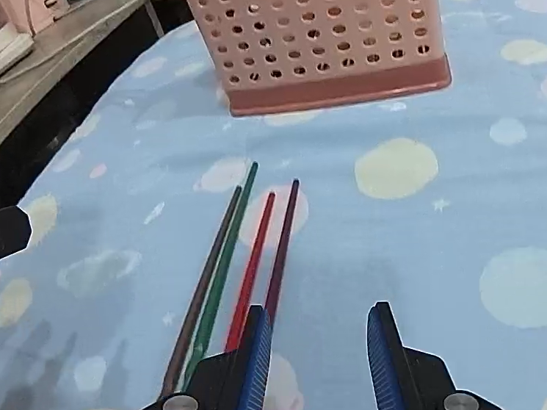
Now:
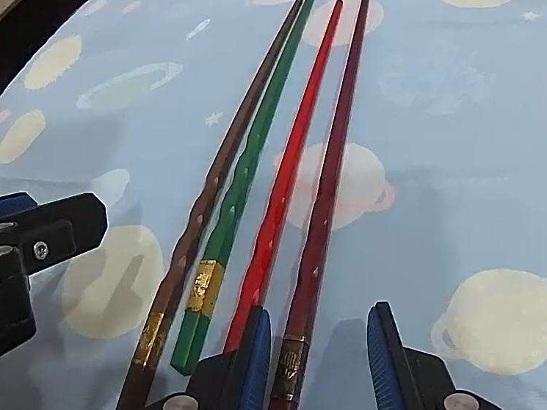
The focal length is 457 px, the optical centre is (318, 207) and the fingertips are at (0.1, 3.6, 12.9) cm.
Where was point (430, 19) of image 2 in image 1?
[350, 214]
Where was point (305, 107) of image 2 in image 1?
[238, 317]
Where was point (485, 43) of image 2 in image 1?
[394, 243]
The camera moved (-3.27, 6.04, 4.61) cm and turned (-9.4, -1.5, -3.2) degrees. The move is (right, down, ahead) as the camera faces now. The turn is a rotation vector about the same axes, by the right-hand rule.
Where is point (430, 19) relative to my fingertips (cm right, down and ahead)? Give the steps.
Match in image 1: (350, 214)
Lens distortion: too large to triangulate
Depth: about 21.9 cm
Right of the camera: about 5.9 cm
Down from the camera: about -9.8 cm
From the fingertips = (right, down, depth) - fingertips = (5.9, -9.8, 21.9) - (0.1, 3.6, 12.9) = (5.8, -13.4, 9.0) cm
Between the fingers? no
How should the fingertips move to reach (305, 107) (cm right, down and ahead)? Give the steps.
Match in image 1: (238, 317)
Lens distortion: small
Without the rotation = (238, 317) rotated by (9.4, 1.5, 3.2) degrees = (248, 236)
Shift in y = 236 - 107 = 129 px
Pixels from centre = 236 - 207 = 29 px
Depth = (focal length * move down - pixels from centre * move ahead) / shift = (457 * 6.04 - 29 * 4.61) / 129 = (2760.28 - 133.69) / 129 = 2626.59 / 129 = 20.4 cm
Right of the camera = (x - centre x) * depth / focal length = (305 - 318) * 20.4 / 457 = -0.6 cm
Down from the camera = (y - centre y) * depth / focal length = (107 - 207) * 20.4 / 457 = -4.5 cm
From the fingertips = (right, down, depth) - fingertips = (-0.6, -4.5, 20.4) - (0.1, 3.6, 12.9) = (-0.7, -8.1, 7.5) cm
Between the fingers? no
